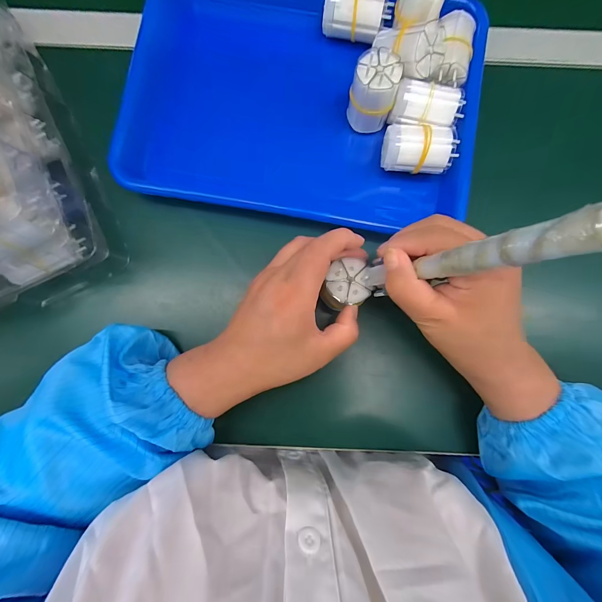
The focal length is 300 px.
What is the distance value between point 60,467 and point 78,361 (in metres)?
0.074

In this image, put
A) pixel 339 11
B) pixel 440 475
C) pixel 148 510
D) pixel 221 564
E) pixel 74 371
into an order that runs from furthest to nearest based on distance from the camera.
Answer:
pixel 339 11
pixel 74 371
pixel 440 475
pixel 148 510
pixel 221 564

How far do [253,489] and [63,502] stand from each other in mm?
130

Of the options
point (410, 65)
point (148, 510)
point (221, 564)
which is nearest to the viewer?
point (221, 564)

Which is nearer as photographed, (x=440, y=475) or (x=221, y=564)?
(x=221, y=564)

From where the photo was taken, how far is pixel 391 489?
0.200m

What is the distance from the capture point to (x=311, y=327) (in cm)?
21.3

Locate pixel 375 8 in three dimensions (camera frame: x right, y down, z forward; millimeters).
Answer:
(71, -279, 290)

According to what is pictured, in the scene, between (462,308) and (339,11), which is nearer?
(462,308)

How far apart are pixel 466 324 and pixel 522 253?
2.65 inches

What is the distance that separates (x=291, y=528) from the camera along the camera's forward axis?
175 millimetres

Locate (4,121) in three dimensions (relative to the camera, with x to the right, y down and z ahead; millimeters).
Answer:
(-229, -139, 234)

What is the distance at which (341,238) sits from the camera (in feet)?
0.700

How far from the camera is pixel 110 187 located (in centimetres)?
30.9

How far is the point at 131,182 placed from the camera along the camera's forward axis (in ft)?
0.922

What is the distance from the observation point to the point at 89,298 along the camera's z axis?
1.045 feet

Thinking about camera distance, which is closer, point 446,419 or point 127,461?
point 127,461

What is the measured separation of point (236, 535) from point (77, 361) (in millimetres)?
177

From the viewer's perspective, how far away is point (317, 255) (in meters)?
0.206

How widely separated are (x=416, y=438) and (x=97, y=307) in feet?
1.188

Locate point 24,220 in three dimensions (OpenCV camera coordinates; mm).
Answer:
(-206, -60, 227)

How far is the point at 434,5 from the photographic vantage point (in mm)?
270

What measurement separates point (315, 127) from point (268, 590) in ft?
1.237
